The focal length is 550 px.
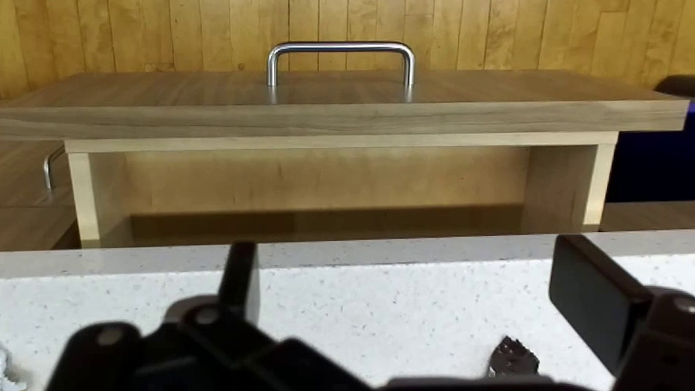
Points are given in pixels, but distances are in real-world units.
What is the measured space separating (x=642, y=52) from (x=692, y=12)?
120 millimetres

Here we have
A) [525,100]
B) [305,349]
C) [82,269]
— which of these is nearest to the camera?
[305,349]

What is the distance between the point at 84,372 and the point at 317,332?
0.816ft

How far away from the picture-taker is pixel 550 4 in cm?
114.9

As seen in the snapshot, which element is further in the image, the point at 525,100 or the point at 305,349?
the point at 525,100

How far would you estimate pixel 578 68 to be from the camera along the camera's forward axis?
3.956 feet

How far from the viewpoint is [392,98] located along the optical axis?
35.9 cm

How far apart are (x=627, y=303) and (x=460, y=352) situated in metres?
0.240

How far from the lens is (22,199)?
496 mm

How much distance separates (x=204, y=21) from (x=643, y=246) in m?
0.920

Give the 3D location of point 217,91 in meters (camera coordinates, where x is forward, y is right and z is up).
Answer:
(0.372, -0.090, 0.071)

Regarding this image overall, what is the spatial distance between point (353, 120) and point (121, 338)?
10.01 inches

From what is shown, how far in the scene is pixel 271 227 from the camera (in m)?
0.471

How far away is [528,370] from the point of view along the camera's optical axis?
333 mm

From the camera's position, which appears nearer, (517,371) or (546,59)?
(517,371)

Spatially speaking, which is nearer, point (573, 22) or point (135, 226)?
point (135, 226)

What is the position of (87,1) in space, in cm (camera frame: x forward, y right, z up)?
(101.5, -49.8, 37.1)

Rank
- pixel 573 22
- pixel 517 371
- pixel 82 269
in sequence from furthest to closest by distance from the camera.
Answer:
pixel 573 22, pixel 517 371, pixel 82 269

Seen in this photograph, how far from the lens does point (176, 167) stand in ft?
1.450

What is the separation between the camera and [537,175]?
474 mm

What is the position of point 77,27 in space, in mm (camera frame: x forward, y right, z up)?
(1027, -524, 327)

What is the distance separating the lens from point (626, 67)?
4.000 feet

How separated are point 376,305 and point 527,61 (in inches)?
38.78
